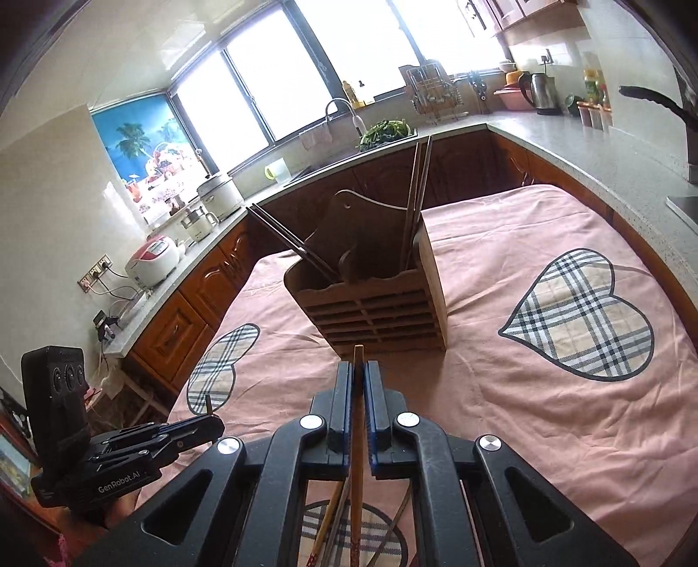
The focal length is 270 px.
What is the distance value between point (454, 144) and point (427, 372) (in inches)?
45.79

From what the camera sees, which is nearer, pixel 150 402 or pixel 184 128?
pixel 150 402

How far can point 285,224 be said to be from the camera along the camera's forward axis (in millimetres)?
1521

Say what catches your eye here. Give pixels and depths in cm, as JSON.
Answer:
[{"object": "slatted wooden utensil holder", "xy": [375, 301], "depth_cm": 26.2}]

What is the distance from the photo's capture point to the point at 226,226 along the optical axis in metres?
1.36

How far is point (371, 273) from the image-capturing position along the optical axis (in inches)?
11.02

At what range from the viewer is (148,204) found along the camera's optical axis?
1435mm

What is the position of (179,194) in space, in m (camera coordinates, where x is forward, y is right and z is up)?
(1.658, -1.369, 0.821)

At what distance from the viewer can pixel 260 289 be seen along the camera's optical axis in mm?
597

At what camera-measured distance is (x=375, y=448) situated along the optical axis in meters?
0.07

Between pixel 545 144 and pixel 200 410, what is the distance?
991 mm

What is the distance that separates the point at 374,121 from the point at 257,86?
1056mm

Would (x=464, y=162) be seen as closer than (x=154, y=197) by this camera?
Yes

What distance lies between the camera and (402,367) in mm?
294

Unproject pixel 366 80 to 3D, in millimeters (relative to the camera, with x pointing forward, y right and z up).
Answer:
(1408, 83, 1526)

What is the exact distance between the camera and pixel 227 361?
44.1 cm

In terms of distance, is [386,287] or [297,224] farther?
[297,224]

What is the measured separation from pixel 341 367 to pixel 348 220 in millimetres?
197
